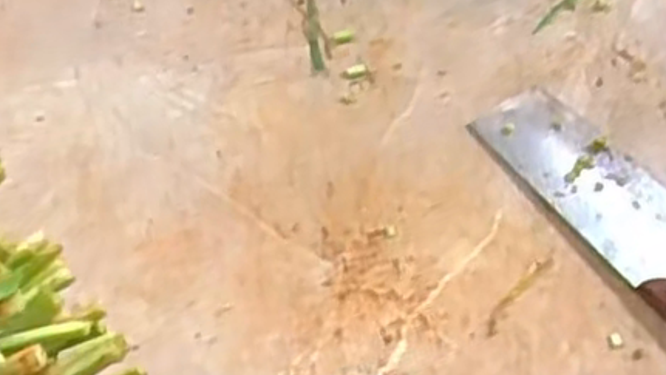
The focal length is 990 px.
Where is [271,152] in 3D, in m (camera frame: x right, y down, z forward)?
(-0.042, -0.024, 0.679)

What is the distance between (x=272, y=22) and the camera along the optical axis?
2.432ft

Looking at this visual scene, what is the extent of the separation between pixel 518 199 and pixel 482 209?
0.085 feet

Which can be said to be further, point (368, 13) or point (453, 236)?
point (368, 13)

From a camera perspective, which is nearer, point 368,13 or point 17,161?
point 17,161

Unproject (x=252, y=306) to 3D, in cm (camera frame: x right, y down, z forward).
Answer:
(-5.0, 7.4, 61.3)

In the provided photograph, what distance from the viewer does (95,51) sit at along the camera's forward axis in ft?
2.358

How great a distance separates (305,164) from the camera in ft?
2.212

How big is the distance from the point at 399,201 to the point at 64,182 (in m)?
0.223

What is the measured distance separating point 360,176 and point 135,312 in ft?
0.575

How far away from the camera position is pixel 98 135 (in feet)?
2.231

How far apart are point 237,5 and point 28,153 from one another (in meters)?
0.192

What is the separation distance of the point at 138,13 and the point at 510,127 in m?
0.287

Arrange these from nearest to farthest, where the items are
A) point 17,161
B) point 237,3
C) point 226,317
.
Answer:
1. point 226,317
2. point 17,161
3. point 237,3

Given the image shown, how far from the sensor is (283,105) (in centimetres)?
70.1

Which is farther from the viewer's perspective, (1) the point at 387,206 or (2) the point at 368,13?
(2) the point at 368,13

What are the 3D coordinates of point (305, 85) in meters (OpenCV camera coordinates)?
(-0.020, -0.073, 0.711)

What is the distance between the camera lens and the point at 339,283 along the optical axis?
0.626 metres

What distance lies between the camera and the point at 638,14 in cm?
75.7

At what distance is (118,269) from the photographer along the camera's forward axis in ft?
2.050

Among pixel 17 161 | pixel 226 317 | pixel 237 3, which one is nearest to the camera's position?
pixel 226 317

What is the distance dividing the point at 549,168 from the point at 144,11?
0.318 metres

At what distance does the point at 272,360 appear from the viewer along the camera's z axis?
59.5 centimetres
